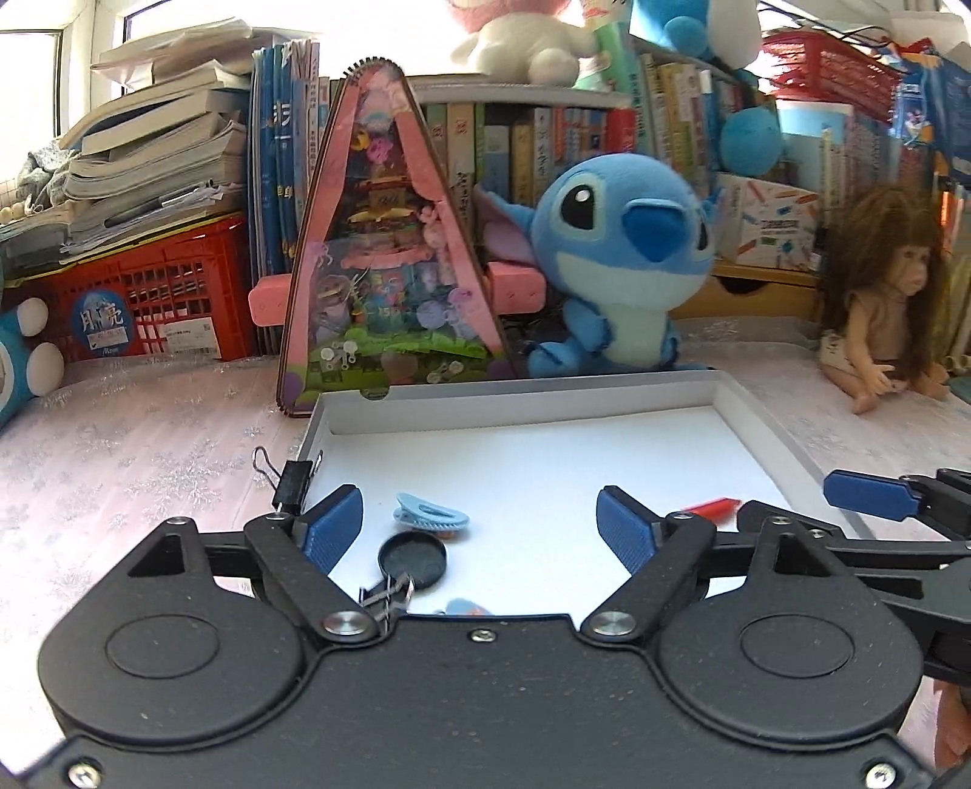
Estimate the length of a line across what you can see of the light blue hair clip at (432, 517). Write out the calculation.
True size ≈ 3.8 cm
Edges: (396, 506), (466, 529)
Size in the image = √((466 − 396)² + (529 − 506)²) = 74 px
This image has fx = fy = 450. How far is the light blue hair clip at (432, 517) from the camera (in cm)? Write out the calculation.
Depth = focal length × true size ÷ size in the image = 450 × 3.8 ÷ 74 = 23.1 cm
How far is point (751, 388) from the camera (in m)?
0.359
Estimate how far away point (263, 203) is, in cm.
34.5
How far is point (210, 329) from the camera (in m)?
0.372
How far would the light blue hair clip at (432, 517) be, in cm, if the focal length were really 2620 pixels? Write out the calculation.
Depth = focal length × true size ÷ size in the image = 2620 × 3.8 ÷ 74 = 134.5 cm
